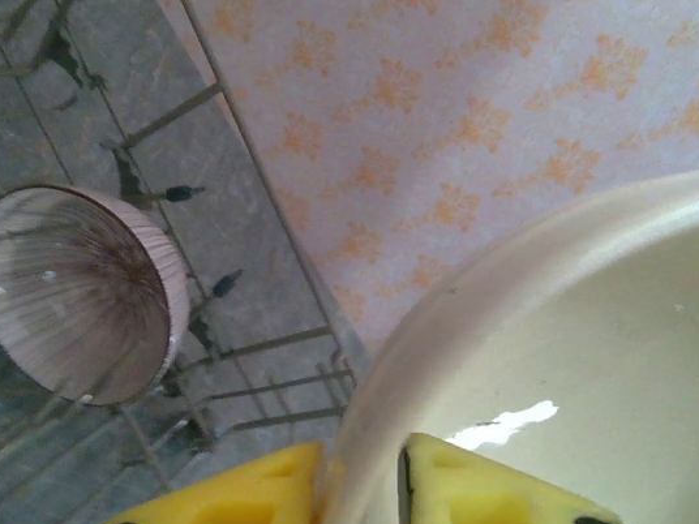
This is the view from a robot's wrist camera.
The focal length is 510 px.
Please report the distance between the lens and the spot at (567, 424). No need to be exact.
Relative to the camera, the spot at (567, 424) sits at a depth of 12 centimetres.
